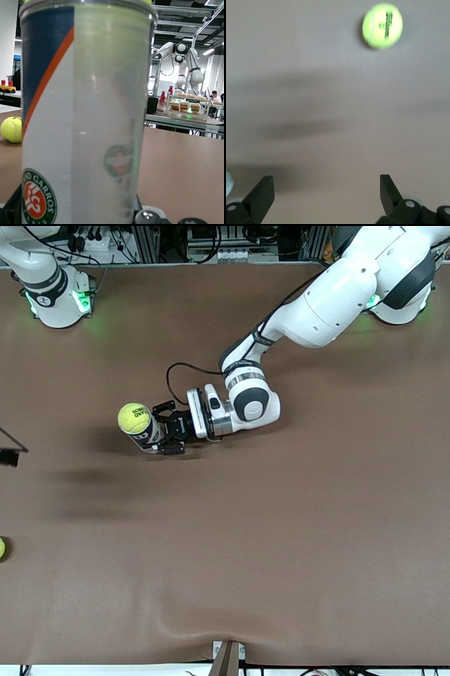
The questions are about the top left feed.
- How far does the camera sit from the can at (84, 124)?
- 9.7cm.
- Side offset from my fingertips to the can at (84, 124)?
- 0.7cm right.
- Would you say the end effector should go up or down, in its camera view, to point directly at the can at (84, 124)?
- Up.
